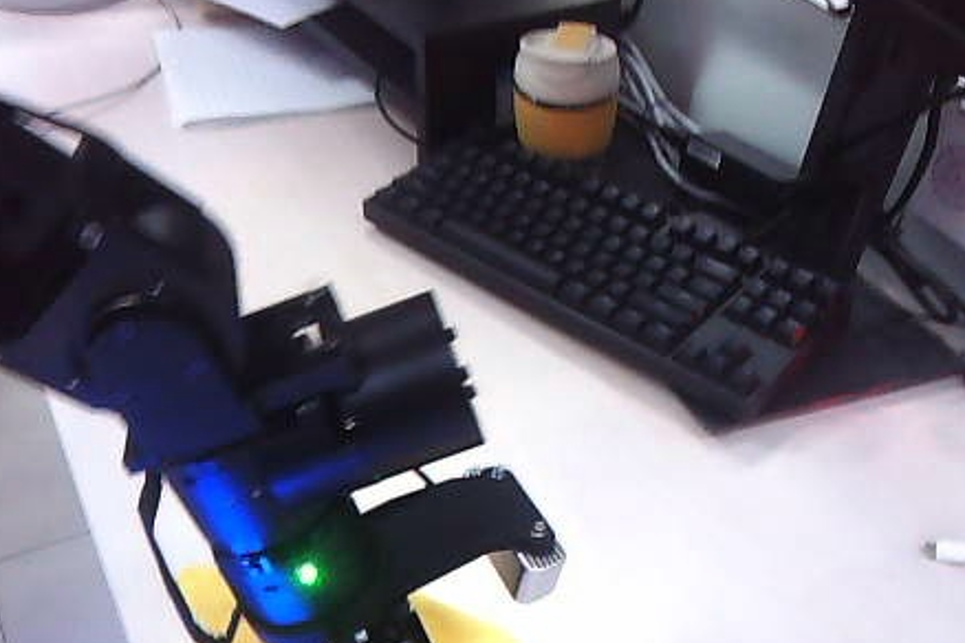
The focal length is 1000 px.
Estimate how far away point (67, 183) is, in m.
0.281
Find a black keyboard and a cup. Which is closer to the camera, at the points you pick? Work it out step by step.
Black keyboard: pixel (648, 280), depth: about 71.0 cm
Cup: pixel (565, 69), depth: about 78.3 cm
Comparison: 71.0 < 78.3
Answer: black keyboard
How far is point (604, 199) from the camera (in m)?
0.775
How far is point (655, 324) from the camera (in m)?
0.679
